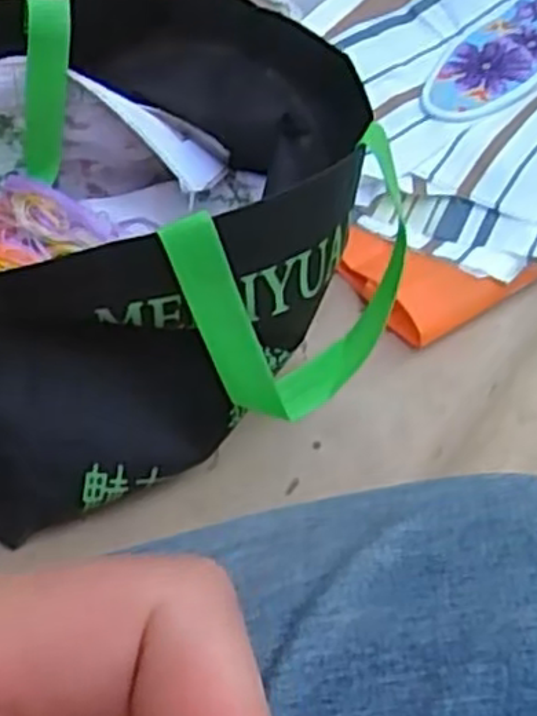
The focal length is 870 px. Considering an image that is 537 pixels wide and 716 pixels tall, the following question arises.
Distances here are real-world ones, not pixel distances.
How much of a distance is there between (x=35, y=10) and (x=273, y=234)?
19.3cm

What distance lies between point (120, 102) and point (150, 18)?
2.19 inches

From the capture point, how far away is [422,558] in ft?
0.946

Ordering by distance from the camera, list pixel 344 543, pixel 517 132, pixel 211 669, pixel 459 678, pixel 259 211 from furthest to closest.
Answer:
pixel 517 132 > pixel 259 211 > pixel 344 543 > pixel 459 678 > pixel 211 669

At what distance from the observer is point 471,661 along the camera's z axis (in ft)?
0.874

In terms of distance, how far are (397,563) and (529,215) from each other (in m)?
0.411

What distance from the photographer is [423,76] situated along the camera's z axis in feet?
2.317

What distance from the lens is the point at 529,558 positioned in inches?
11.17

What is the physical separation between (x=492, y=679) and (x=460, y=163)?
0.461 m

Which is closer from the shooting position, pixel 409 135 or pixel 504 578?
pixel 504 578

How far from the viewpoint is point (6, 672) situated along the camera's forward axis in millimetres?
107

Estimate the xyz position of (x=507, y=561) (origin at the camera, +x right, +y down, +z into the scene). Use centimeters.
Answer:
(7.5, 6.4, 28.4)

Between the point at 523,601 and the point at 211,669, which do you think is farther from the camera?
the point at 523,601

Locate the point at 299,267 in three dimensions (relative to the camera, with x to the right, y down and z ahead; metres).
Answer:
(0.015, -0.046, 0.443)

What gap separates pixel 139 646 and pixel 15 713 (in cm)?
1.8

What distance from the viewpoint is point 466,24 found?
2.385 ft

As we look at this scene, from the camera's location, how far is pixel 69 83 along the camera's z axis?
0.490 m

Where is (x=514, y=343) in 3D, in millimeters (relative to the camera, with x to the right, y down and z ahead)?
(174, -11, 640)

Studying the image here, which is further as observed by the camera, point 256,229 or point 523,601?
point 256,229

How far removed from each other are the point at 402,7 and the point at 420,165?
158mm

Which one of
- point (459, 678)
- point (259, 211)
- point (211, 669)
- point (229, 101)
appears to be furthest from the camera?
point (229, 101)

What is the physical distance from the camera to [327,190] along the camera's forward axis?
1.403ft

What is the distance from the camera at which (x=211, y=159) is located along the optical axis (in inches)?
21.41
